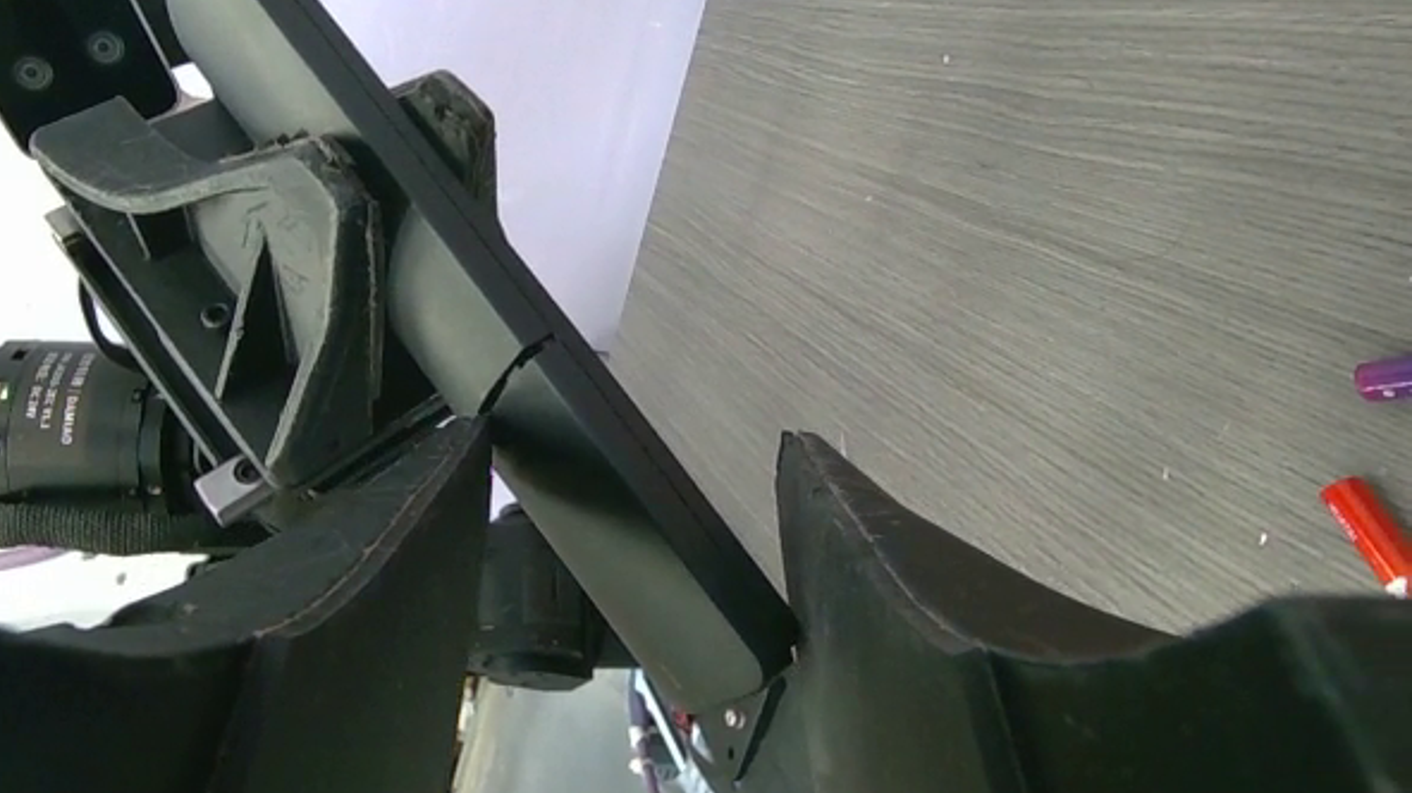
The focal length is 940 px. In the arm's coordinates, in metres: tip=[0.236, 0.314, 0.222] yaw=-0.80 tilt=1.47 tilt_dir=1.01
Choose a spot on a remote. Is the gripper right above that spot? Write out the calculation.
Remote: at (433, 275)
Where the gripper would land: (633, 444)
Offset right in the picture ≈ 0.005 m (measured parallel to the ground, though from here the point appears left of the landing spot)
Offset up in the picture ≈ 0.020 m
Picture right, in the arm's axes = (cos(yaw), sin(yaw)) = (cos(-0.80), sin(-0.80)) = (0.697, -0.717)
Picture up, in the arm's axes = (-sin(yaw), cos(yaw)) = (0.717, 0.697)
Move = offset right · picture right + offset up · picture up = 0.005 · (0.697, -0.717) + 0.020 · (0.717, 0.697) = (0.018, 0.010) m
New position = tip + move = (0.236, 0.314) + (0.018, 0.010) = (0.254, 0.324) m
Length of the move = √(0.018² + 0.010²) = 0.021 m
Lined up (within 0.02 m)? 0.021 ≥ 0.02, so no
